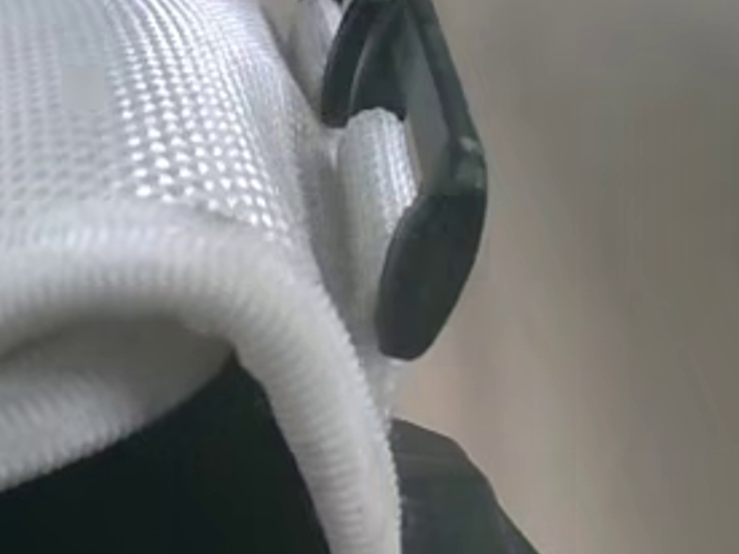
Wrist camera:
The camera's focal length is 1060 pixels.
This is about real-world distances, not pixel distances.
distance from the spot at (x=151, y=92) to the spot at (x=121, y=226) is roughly 15 mm
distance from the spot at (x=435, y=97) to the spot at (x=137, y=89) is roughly 25 mm
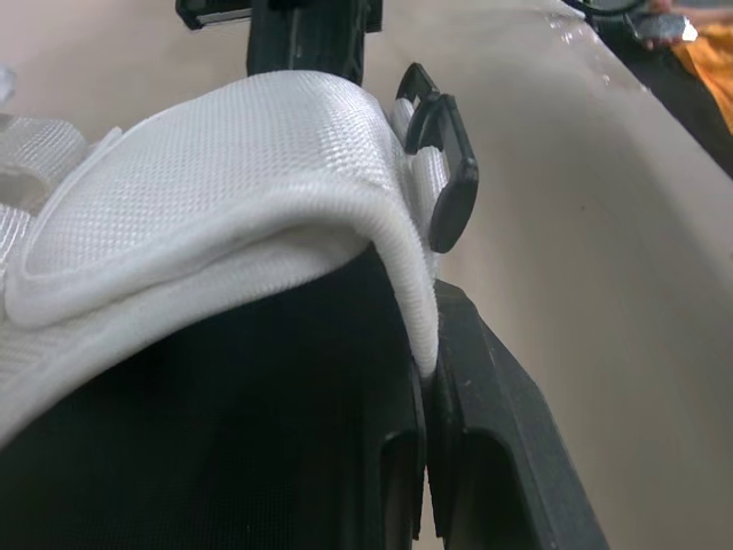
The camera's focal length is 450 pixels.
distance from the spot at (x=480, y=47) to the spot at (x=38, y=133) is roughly 245 mm
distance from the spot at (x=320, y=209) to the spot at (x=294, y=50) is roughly 88 mm
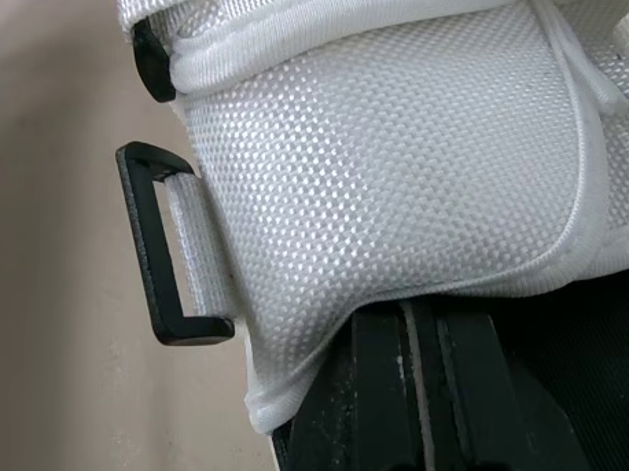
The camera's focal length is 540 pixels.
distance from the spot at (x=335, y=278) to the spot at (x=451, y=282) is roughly 15 mm
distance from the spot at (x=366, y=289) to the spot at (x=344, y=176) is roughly 17 mm
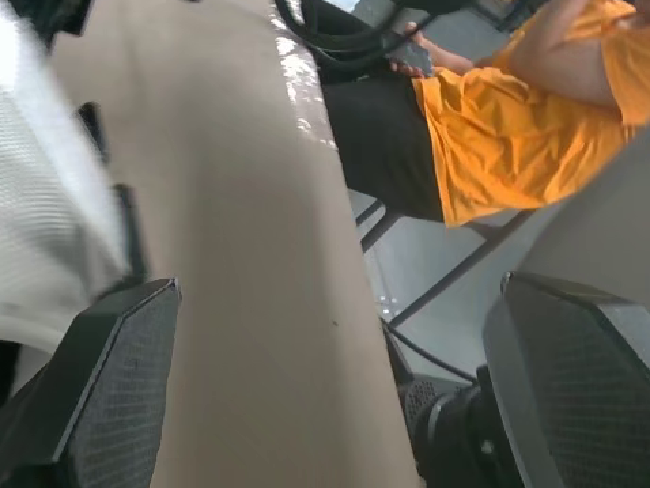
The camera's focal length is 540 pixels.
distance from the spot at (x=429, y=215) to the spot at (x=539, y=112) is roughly 293 mm
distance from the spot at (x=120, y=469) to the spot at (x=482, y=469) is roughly 263 mm
